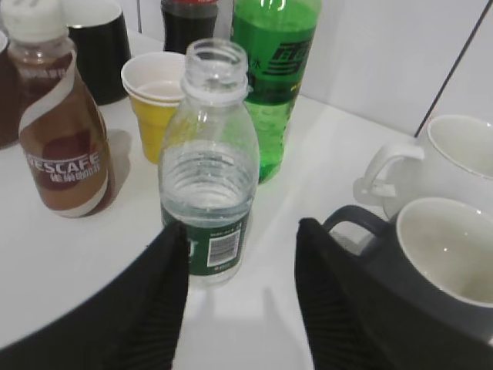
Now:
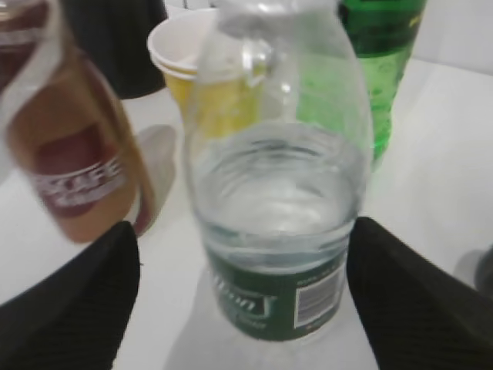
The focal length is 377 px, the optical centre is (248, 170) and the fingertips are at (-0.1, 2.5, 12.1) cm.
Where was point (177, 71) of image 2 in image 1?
[139, 96]
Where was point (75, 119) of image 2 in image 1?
[74, 125]
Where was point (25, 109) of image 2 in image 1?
[42, 117]
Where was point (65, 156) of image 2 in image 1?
[64, 148]
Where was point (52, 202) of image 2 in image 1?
[49, 178]
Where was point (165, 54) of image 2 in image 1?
[132, 82]
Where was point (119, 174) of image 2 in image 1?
[98, 163]
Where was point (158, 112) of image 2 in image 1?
[117, 119]
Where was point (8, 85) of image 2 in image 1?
[35, 101]
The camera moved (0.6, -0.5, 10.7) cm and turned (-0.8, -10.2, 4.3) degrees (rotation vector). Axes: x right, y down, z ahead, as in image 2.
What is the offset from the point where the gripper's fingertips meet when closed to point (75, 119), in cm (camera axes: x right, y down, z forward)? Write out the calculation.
Same point in image 1: (74, 125)
Lens distortion: small
With the camera's turn undone = (74, 125) rotated by (0.8, 10.2, -4.3) degrees = (147, 133)
Disparity in x = 147 - 75 = 72 px
Pixels from centre = 147 - 248 = -101 px
Depth = (focal length × move right - pixels from centre × move ahead) / disparity = (377 × 0.6 - (-101) × 10.7) / 72 = (226.2 - (-1080.7)) / 72 = 1306.9 / 72 = 18.2 cm
Right of the camera = (x - centre x) × depth / focal length = (75 - 248) × 18.2 / 377 = -8.4 cm
Down from the camera = (y - centre y) × depth / focal length = (119 - 170) × 18.2 / 377 = -2.5 cm
From the fingertips = (right, down, depth) - fingertips = (-8.4, -2.5, 18.2) - (-0.1, 2.5, 12.1) = (-8.3, -5.0, 6.1) cm
If I closed now, would that point be between the fingertips? no
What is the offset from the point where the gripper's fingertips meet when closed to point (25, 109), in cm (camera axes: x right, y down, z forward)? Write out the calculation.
Same point in image 1: (42, 117)
Lens distortion: small
With the camera's turn undone = (42, 117) rotated by (0.8, 10.2, -4.3) degrees = (119, 128)
Disparity in x = 119 - 25 = 94 px
Pixels from centre = 119 - 248 = -129 px
Depth = (focal length × move right - pixels from centre × move ahead) / disparity = (377 × 0.6 - (-129) × 10.7) / 94 = (226.2 - (-1380.3)) / 94 = 1606.5 / 94 = 17.1 cm
Right of the camera = (x - centre x) × depth / focal length = (25 - 248) × 17.1 / 377 = -10.1 cm
Down from the camera = (y - centre y) × depth / focal length = (109 - 170) × 17.1 / 377 = -2.8 cm
From the fingertips = (right, down, depth) - fingertips = (-10.1, -2.8, 17.1) - (-0.1, 2.5, 12.1) = (-10.0, -5.3, 5.0) cm
If I closed now, would that point be between the fingertips? no
